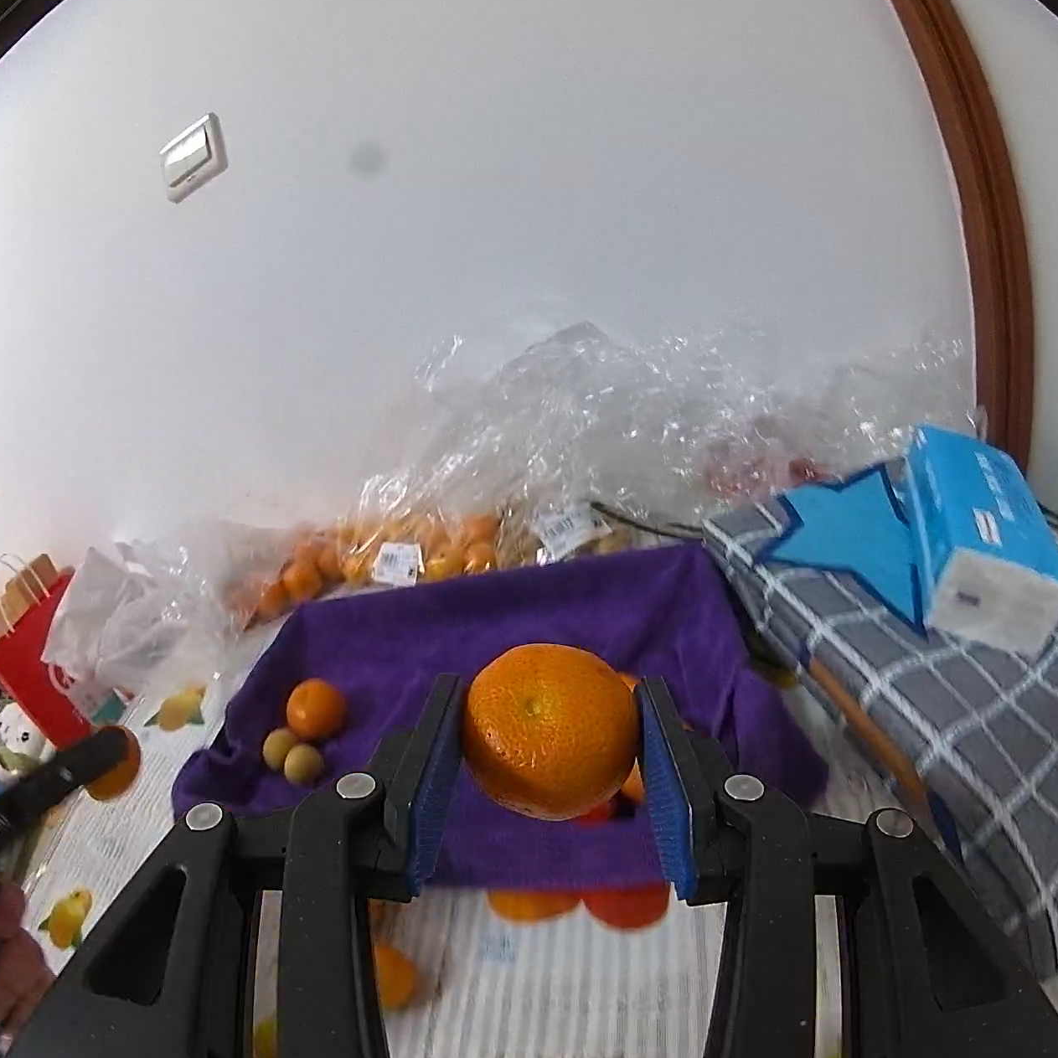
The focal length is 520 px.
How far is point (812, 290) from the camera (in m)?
0.397
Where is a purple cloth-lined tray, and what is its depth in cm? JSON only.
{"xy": [654, 613], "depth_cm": 31.9}
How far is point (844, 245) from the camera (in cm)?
36.8
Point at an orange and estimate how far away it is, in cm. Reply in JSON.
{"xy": [551, 719], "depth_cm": 10.1}
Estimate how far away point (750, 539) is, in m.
0.299
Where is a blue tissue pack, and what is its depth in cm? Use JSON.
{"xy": [993, 579], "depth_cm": 18.8}
